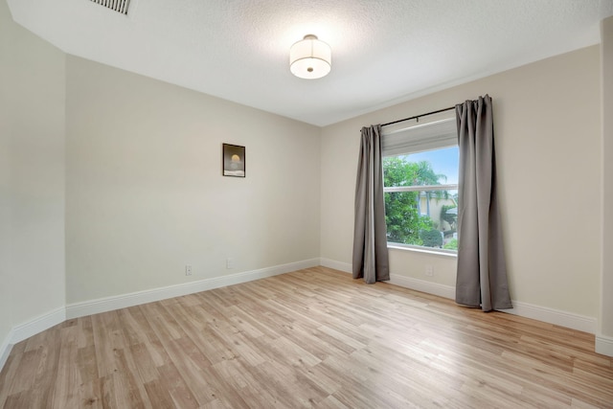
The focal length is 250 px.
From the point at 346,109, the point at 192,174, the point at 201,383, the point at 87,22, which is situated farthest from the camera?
the point at 346,109

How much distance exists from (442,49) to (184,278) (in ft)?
12.0

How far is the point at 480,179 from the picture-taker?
8.66 ft

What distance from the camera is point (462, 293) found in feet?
9.00

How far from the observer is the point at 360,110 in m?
3.77

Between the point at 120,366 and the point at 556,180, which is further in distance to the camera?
the point at 556,180

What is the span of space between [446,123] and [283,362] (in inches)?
122

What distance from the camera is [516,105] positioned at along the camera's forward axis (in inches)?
99.2

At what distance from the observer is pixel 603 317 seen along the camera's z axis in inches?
73.4

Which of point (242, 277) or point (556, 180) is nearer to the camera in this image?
point (556, 180)

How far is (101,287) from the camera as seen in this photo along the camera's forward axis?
252 cm

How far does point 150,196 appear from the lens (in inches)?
110

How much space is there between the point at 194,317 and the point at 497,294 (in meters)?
3.07

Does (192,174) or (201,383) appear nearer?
(201,383)

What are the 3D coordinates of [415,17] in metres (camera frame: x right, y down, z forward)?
(0.82, -1.40, 1.87)

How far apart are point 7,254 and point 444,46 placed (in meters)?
3.93

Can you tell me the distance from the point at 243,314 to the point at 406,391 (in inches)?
63.4

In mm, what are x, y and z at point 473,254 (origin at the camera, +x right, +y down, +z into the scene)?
(1797, 536, 2678)

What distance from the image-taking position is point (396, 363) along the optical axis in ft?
5.73

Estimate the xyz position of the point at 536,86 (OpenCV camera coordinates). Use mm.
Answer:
(2229, -1140, 2410)

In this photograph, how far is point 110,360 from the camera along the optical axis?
1.77m

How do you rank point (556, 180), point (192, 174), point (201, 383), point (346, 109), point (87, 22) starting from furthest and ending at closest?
point (346, 109) > point (192, 174) > point (556, 180) > point (87, 22) > point (201, 383)

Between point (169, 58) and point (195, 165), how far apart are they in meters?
1.16
